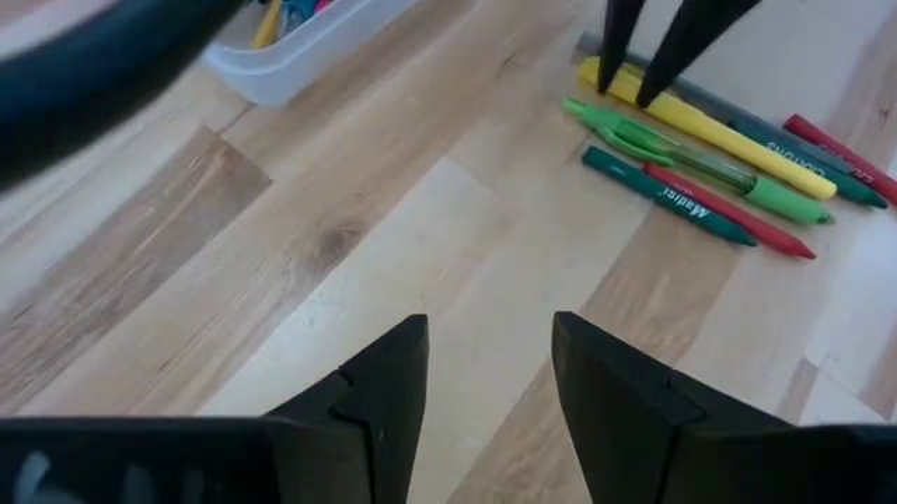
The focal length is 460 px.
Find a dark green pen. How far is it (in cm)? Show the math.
Location: (599, 158)
Endpoints: (586, 152), (754, 245)
Size in the image = sqrt((754 - 586)^2 + (245 - 152)^2) = 192 px
Physical size ≈ 8.9 cm
Depth = focal length * physical size / size in the image = 460 * 8.9 / 192 = 21.3 cm
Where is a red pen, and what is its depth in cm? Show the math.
Location: (767, 233)
Endpoints: (645, 168), (814, 258)
Size in the image = sqrt((814 - 645)^2 + (258 - 168)^2) = 191 px
Physical size ≈ 9.1 cm
Depth = focal length * physical size / size in the image = 460 * 9.1 / 191 = 21.9 cm
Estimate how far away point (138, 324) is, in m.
0.161
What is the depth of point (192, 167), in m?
0.182
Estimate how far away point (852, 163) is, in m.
0.230
